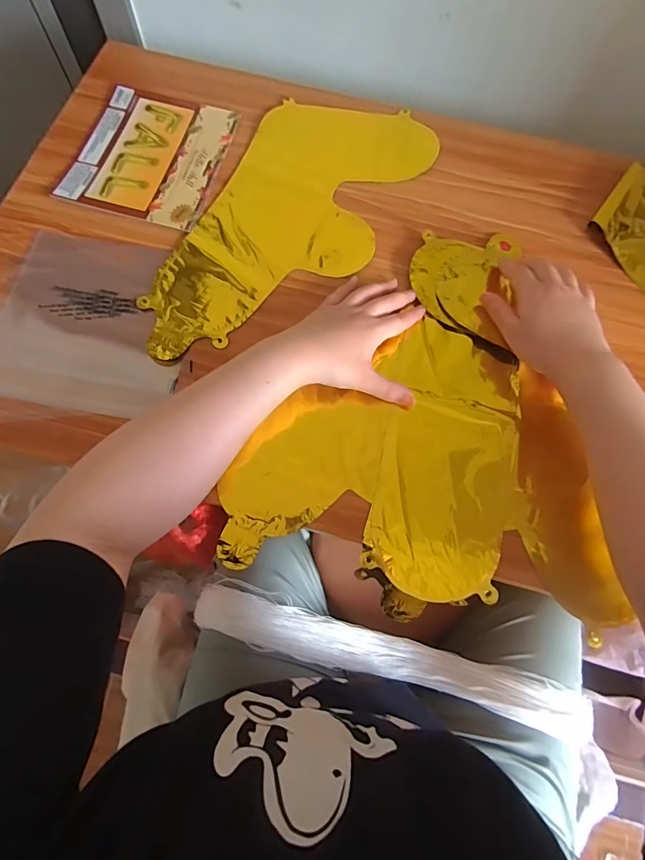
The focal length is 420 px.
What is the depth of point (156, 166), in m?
0.502
